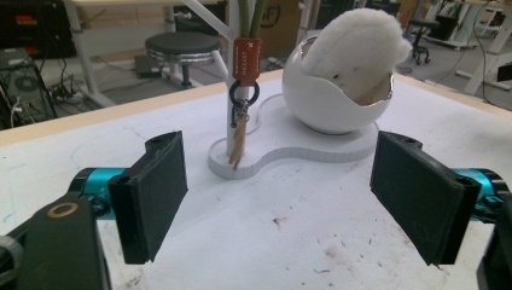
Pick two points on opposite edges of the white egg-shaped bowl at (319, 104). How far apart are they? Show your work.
Physical span: about 12.5 cm
Opposite edges: (283, 68), (380, 115)
Apparent span = sqrt((380 - 283)^2 + (115 - 68)^2) = 108 px
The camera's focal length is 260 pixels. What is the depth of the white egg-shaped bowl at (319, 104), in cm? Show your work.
Depth = focal length * physical span / apparent span = 260 * 12.5 / 108 = 30.1 cm
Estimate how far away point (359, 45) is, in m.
0.263
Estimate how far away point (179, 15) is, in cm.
180.6
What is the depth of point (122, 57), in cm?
219.2
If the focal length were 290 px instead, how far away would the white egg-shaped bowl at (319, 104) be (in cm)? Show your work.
Depth = focal length * physical span / apparent span = 290 * 12.5 / 108 = 33.6 cm
